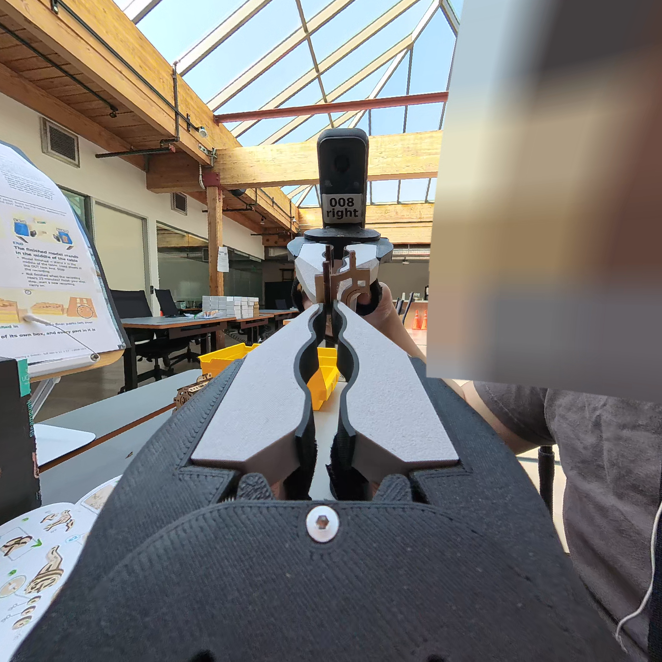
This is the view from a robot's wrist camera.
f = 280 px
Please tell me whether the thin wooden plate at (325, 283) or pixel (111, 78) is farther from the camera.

pixel (111, 78)

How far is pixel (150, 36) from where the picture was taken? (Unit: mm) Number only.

3480

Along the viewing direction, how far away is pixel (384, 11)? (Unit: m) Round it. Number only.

4.44

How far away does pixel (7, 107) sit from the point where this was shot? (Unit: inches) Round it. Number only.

122

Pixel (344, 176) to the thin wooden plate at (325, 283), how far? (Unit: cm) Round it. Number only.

16

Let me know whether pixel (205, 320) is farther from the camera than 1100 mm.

Yes.

